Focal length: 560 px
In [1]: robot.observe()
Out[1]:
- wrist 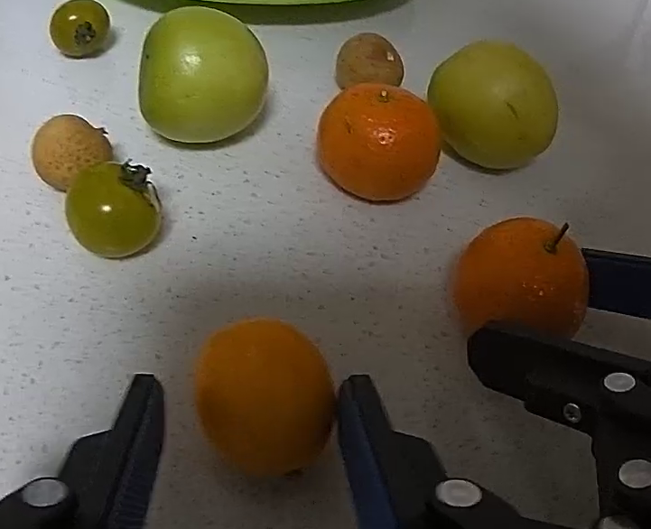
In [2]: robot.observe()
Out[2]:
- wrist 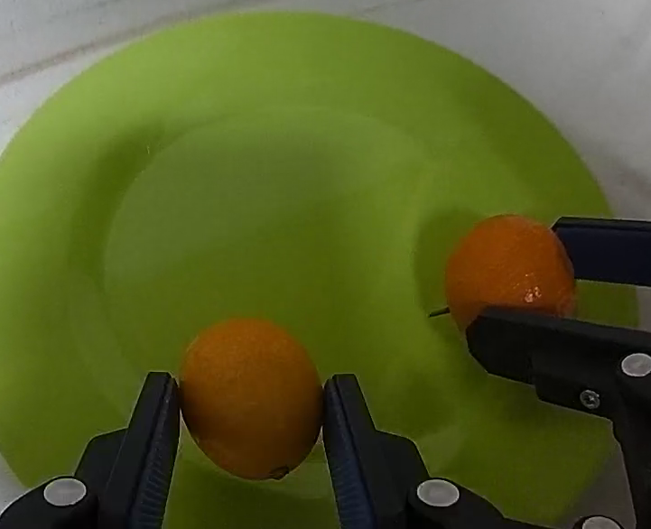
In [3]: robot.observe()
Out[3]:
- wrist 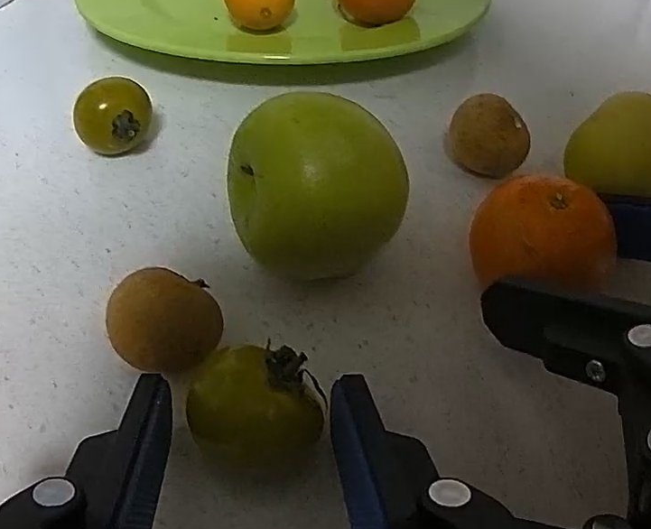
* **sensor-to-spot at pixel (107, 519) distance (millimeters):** 72
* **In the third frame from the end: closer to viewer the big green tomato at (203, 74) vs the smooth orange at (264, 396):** smooth orange
